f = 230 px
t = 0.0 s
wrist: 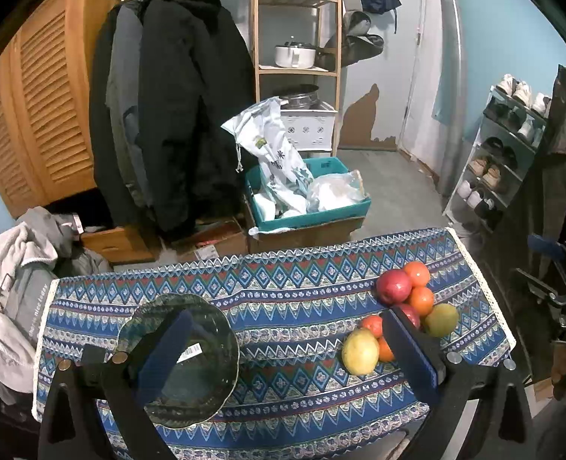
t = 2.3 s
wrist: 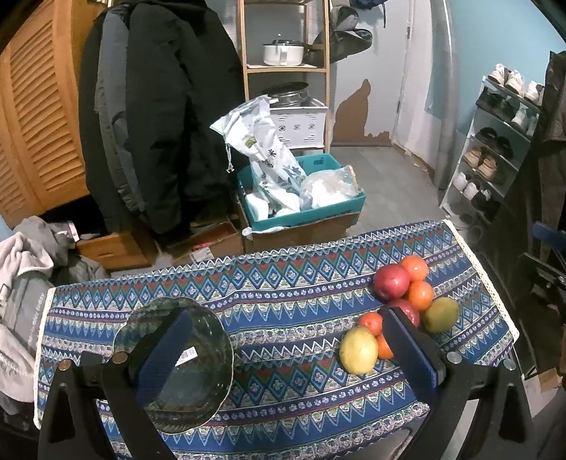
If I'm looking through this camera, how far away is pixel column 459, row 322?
It's about 35.6 cm away.
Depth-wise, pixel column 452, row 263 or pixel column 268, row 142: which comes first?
Pixel column 452, row 263.
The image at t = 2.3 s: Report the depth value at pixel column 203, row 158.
Looks like 62.6 cm.
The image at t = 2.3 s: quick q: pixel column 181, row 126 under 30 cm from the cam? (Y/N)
N
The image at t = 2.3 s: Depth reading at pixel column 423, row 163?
Roughly 155.9 cm from the viewpoint.
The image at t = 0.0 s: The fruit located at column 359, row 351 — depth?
Approximately 30.4 cm.
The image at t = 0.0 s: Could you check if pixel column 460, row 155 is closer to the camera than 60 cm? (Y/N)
N
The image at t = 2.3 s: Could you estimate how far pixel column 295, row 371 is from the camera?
Maybe 31.3 cm.
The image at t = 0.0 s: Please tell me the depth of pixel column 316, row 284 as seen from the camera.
About 45.2 cm.
